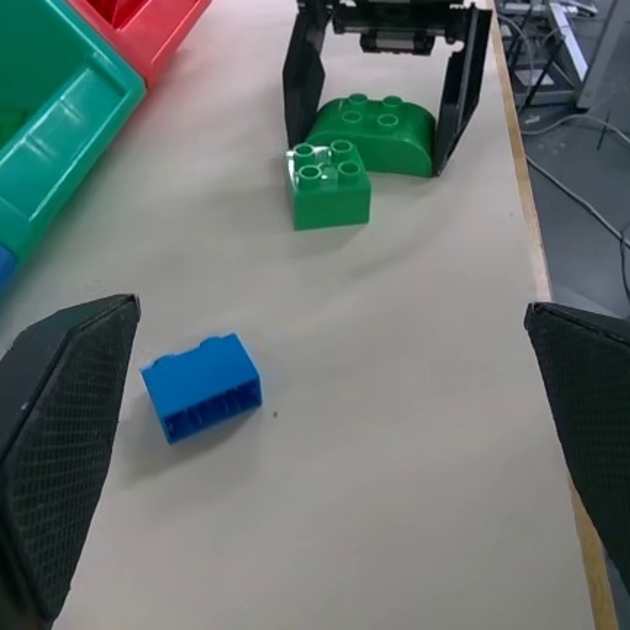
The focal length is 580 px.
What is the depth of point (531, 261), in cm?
22.7
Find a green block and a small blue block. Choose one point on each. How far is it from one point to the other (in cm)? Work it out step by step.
Green block: at (391, 130), depth ≈ 25.8 cm
Small blue block: at (203, 385), depth ≈ 17.3 cm
Offset in the image plane ≈ 12.2 cm
Depth offset = 25.8 − 17.3 = 8.5 cm
Distance = √(offset in the image plane² + depth offset²) = √(12.2² + 8.5²) = 14.9 cm
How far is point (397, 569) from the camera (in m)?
0.149
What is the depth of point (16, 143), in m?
0.213
